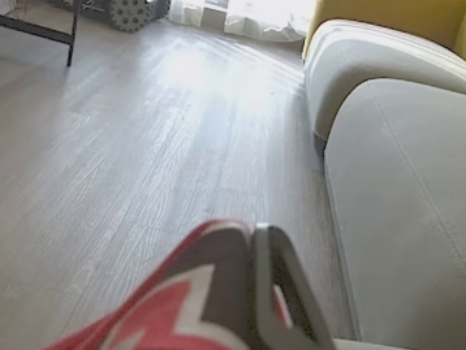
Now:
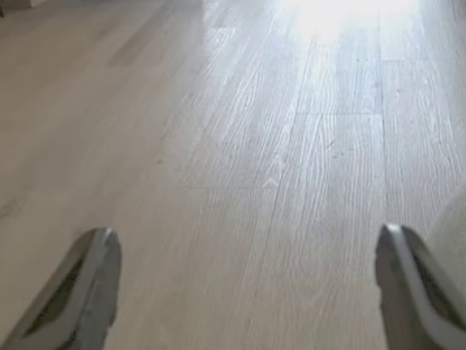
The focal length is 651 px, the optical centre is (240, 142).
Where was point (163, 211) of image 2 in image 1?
out of view
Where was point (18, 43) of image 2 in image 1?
out of view
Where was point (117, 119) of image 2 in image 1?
out of view
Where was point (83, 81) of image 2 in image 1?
out of view
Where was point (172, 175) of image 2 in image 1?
out of view
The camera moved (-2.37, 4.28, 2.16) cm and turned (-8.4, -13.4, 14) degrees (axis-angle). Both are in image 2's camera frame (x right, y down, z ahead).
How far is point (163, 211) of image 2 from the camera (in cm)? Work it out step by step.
Match in image 1: out of view, so can't triangulate
Depth ≈ 110.6 cm
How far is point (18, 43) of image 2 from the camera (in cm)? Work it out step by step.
Match in image 1: out of view, so can't triangulate
Depth ≈ 208.0 cm
